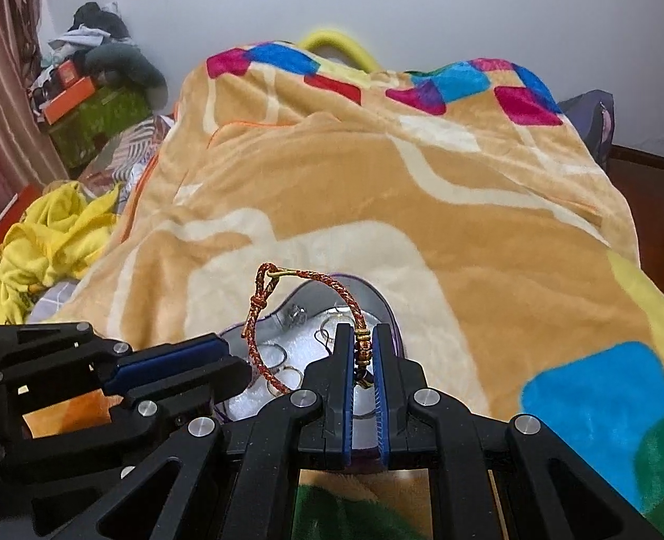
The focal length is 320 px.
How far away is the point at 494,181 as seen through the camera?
238mm

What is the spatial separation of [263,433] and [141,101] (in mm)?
1897

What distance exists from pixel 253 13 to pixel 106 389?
58.71 inches

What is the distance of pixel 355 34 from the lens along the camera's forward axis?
3.480 feet

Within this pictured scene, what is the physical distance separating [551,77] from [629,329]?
1.400 metres

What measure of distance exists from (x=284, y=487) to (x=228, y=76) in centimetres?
59.4

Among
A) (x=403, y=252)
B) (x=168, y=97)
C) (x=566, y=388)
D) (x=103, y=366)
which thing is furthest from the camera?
(x=168, y=97)

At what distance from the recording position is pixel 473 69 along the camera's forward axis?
502mm

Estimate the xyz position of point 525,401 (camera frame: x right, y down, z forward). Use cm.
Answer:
(9.4, 6.6, 13.0)

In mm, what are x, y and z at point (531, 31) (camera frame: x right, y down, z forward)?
(773, -941, 840)

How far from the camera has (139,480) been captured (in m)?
0.050

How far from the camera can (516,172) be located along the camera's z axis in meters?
0.368

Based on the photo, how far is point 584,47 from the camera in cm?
78.8

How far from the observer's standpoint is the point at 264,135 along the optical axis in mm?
401

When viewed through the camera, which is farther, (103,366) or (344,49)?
(344,49)

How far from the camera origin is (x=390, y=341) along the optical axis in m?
0.109

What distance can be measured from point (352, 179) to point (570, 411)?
0.702 ft

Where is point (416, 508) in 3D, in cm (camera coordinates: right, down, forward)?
(3.4, 10.2, 10.8)

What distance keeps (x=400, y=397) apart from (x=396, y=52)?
1381 millimetres

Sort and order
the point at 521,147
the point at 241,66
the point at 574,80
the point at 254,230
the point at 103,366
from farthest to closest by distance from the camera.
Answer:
the point at 574,80, the point at 241,66, the point at 521,147, the point at 254,230, the point at 103,366

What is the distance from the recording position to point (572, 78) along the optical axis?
92.3cm

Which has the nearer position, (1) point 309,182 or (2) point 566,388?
(2) point 566,388

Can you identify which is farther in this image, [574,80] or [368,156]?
[574,80]
